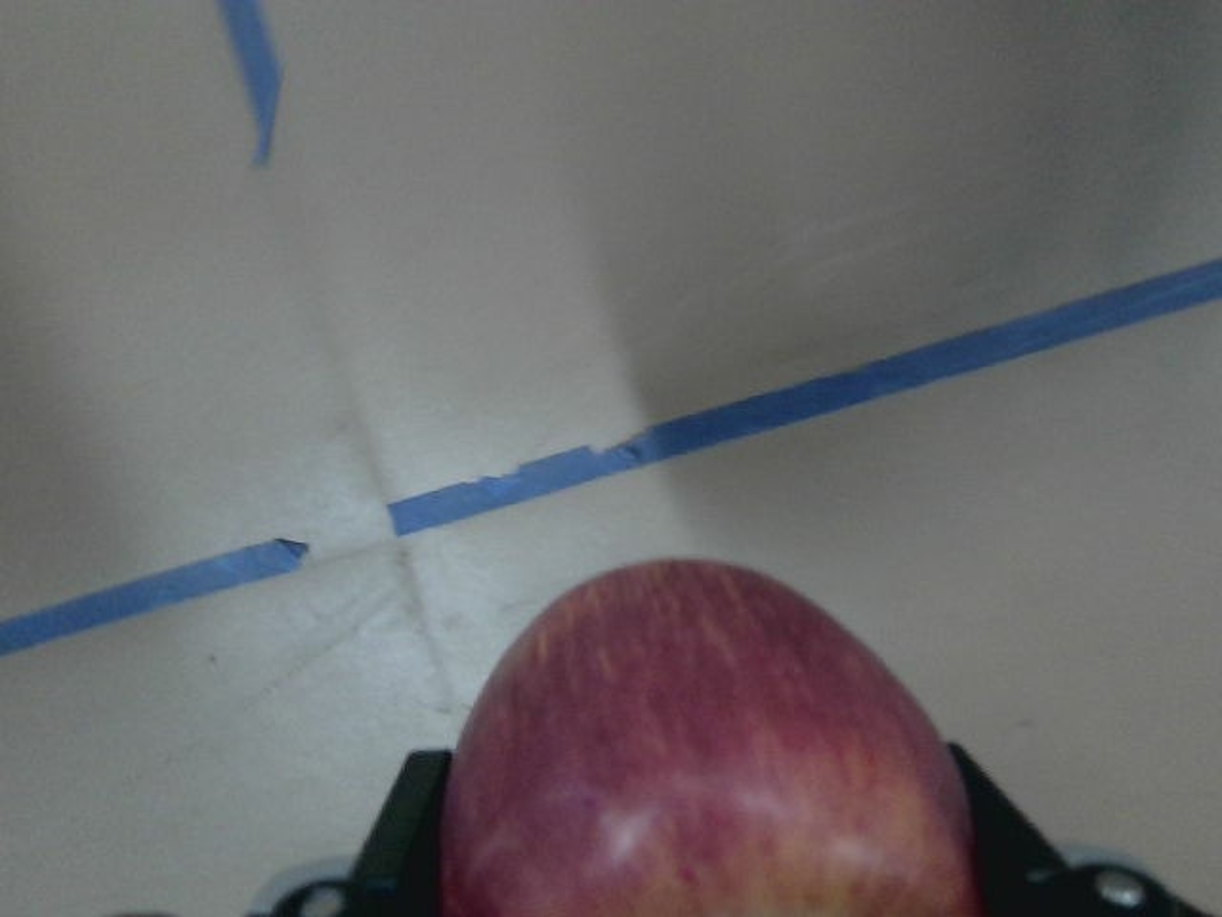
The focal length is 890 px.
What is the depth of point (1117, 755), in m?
0.254
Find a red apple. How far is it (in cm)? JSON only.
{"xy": [684, 746], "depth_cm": 12.3}
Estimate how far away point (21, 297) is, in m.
0.237
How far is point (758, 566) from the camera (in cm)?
24.6
